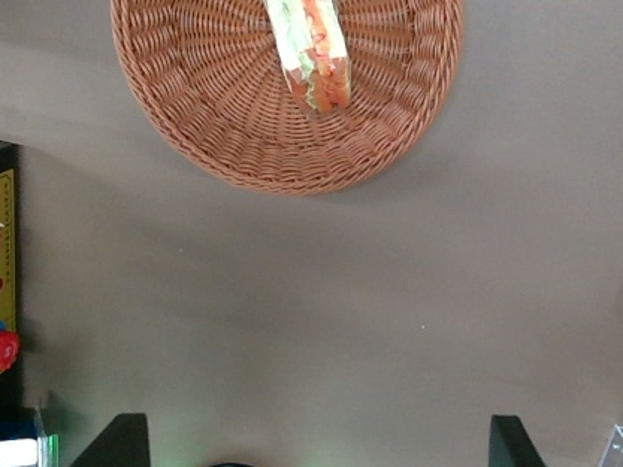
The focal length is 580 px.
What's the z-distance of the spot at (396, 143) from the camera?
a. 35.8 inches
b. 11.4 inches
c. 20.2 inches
c. 20.2 inches
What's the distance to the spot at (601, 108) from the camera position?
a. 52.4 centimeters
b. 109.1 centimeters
a. 52.4 centimeters
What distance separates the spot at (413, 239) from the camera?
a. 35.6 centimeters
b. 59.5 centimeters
b. 59.5 centimeters
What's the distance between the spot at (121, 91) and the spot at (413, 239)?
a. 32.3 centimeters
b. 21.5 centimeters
a. 32.3 centimeters
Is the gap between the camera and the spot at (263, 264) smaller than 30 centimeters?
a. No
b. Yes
a. No
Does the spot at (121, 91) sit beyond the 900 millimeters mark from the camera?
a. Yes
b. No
b. No
